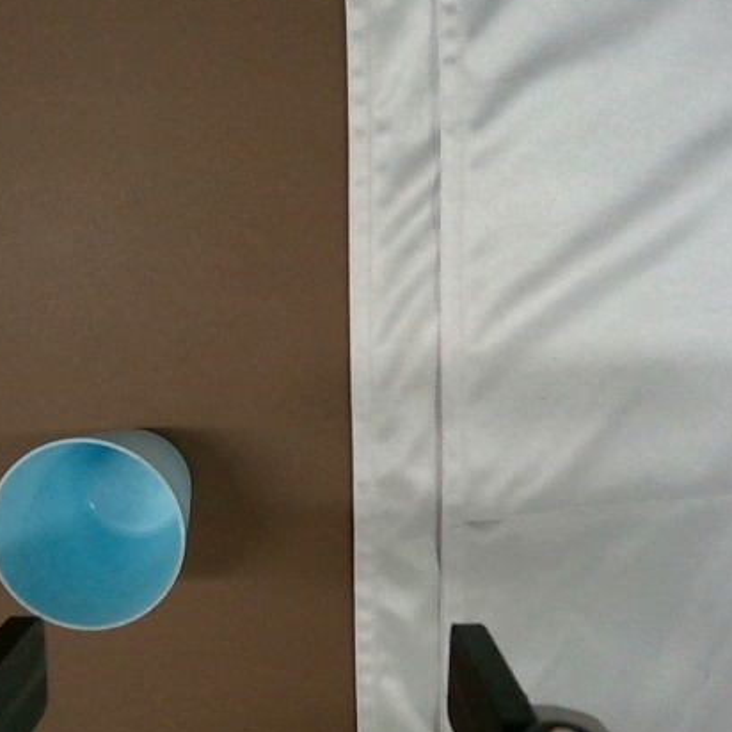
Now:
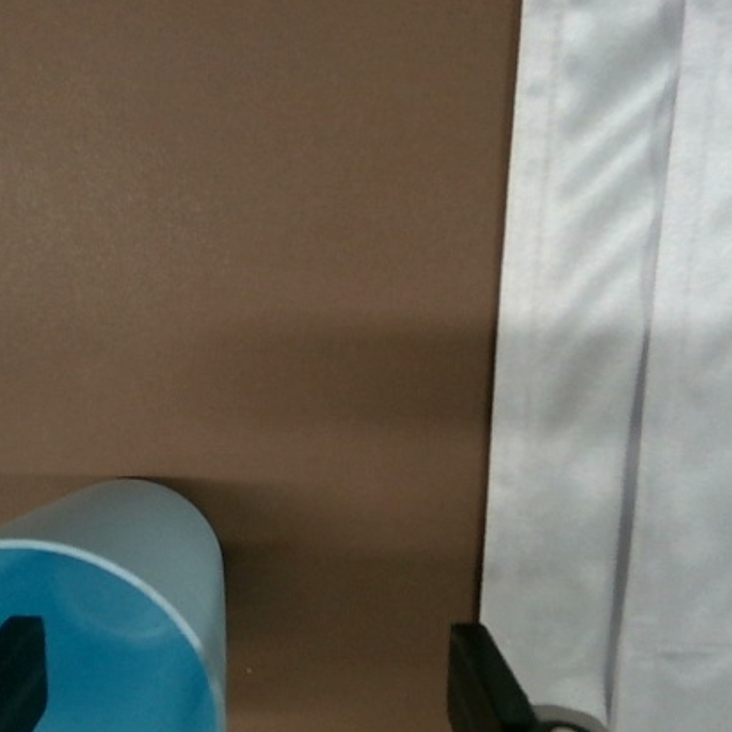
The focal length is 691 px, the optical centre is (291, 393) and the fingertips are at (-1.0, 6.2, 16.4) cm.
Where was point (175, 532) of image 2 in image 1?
[158, 451]
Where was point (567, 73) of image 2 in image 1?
[378, 172]
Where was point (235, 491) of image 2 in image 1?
[197, 435]
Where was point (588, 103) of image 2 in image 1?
[391, 189]
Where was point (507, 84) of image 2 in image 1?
[344, 178]
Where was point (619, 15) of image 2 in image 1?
[405, 137]
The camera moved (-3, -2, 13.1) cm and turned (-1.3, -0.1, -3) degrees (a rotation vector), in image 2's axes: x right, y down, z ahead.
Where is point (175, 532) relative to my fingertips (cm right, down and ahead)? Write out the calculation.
Match in image 1: (158, 451)
Lens distortion: small
Corrected for the turn = (158, 451) rotated by (1.3, 0.1, 3) degrees = (157, 428)
Shift in y = 428 - 532 = -104 px
Pixels from centre = 428 - 393 = 35 px
Depth = (focal length * move down - pixels from centre * move ahead) / shift = (691 * (-2) - 35 * 13.1) / (-104) = (-1382 - 458.5) / (-104) = -1840.5 / (-104) = 17.7 cm
Right of the camera = (x - centre x) * depth / focal length = (175 - 291) * 17.7 / 691 = -3.0 cm
Down from the camera = (y - centre y) * depth / focal length = (532 - 393) * 17.7 / 691 = 3.6 cm
Offset = (right, down, depth) - fingertips = (-3.0, 3.6, 17.7) - (-1.0, 6.2, 16.4) = (-2.0, -2.6, 1.3) cm
Between the fingers? no
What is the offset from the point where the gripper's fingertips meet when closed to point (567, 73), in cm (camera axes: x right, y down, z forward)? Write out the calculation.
Match in image 1: (378, 172)
Lens distortion: small
Corrected for the turn = (378, 172) rotated by (1.3, 0.1, 3) degrees = (392, 159)
Shift in x = 392 - 567 = -175 px
Pixels from centre = 392 - 291 = 101 px
Depth = (focal length * move right - pixels from centre * move ahead) / shift = (691 * (-3) - 101 * 13.1) / (-175) = (-2073 - 1323.1) / (-175) = -3396.1 / (-175) = 19.4 cm
Right of the camera = (x - centre x) * depth / focal length = (567 - 291) * 19.4 / 691 = 7.7 cm
Down from the camera = (y - centre y) * depth / focal length = (73 - 393) * 19.4 / 691 = -9.0 cm
Offset = (right, down, depth) - fingertips = (7.7, -9.0, 19.4) - (-1.0, 6.2, 16.4) = (8.7, -15.2, 3.0) cm
Between the fingers? no
